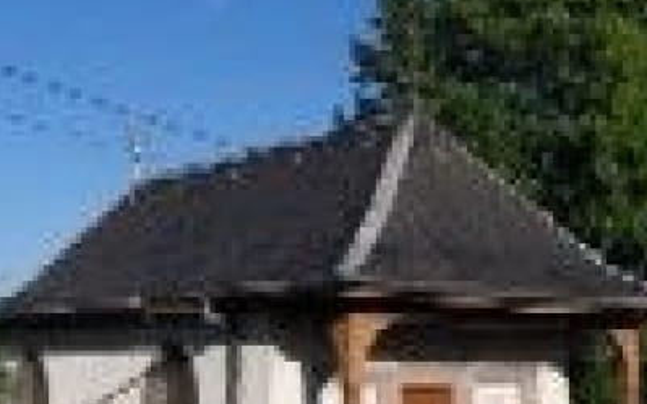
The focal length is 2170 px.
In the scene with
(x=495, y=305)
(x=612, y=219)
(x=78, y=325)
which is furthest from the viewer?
(x=612, y=219)

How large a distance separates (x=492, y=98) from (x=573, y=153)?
82.0 inches

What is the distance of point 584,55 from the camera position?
129 feet

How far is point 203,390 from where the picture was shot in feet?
92.1

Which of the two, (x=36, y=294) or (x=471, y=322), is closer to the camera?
(x=471, y=322)

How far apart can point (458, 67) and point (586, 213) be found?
16.3 ft

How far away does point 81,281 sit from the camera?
33099 mm

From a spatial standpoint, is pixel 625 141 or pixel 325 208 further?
pixel 625 141

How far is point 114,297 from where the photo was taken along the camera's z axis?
30610mm

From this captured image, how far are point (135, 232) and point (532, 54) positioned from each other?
31.1 ft

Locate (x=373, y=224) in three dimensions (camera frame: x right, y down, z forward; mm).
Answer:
(624, 282, 26951)

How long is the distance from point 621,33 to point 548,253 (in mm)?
10729

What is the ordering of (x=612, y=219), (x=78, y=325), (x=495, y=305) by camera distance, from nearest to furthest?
(x=495, y=305) < (x=78, y=325) < (x=612, y=219)

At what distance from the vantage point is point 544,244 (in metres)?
28.8

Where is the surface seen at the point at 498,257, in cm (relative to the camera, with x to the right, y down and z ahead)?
(225, 71, 2781)

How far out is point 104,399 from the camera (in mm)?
30975

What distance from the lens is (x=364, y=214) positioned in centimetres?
2727

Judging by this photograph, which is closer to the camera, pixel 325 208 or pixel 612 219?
pixel 325 208

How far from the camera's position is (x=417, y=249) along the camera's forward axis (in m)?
26.8

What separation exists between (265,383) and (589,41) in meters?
14.2

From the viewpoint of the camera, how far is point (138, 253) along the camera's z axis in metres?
32.6

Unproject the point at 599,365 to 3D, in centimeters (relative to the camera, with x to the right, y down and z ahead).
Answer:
(473, 281, 3703)

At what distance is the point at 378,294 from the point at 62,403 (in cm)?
843
